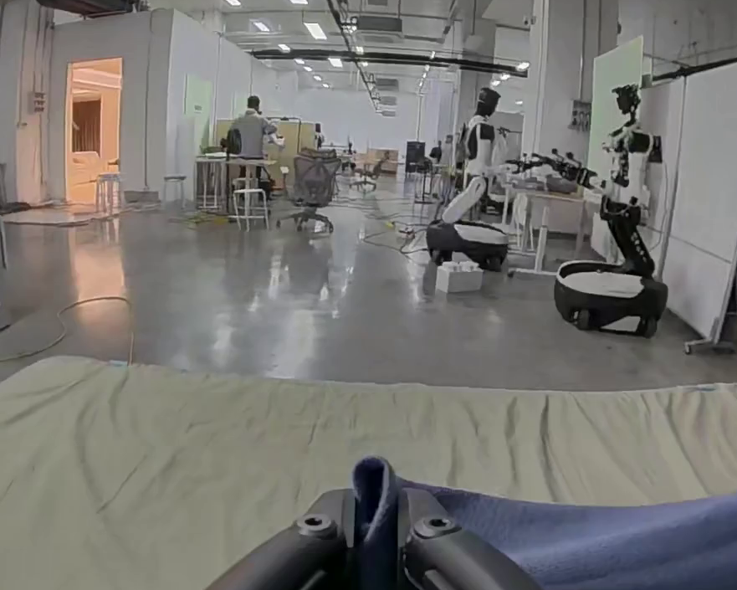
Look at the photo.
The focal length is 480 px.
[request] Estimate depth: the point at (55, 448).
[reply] 65.8 centimeters
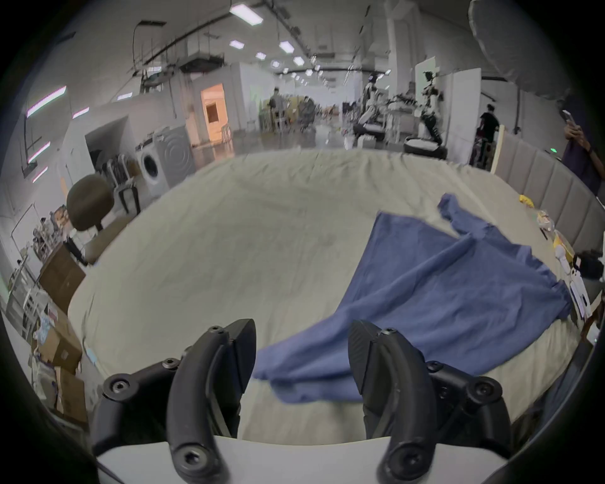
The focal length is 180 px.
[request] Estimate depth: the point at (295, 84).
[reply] 484.8 centimeters
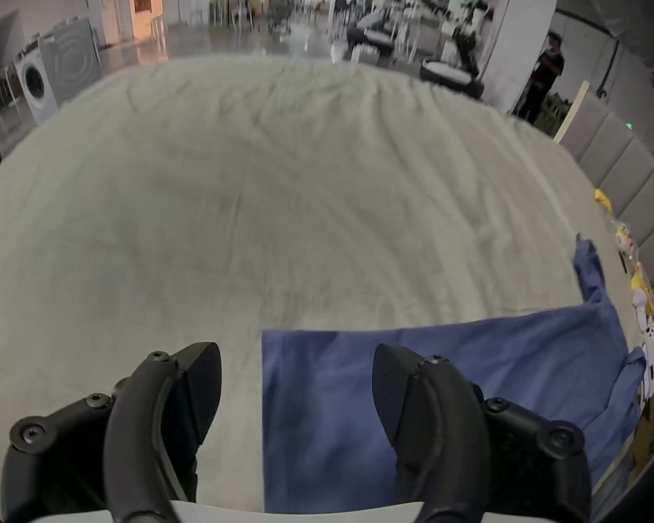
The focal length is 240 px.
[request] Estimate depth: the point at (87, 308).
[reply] 13.6 centimeters
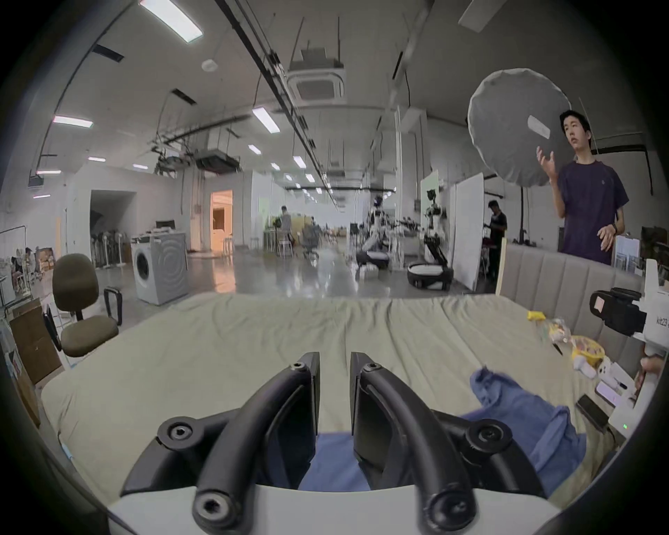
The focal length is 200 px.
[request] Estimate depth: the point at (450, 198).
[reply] 333.7 centimeters
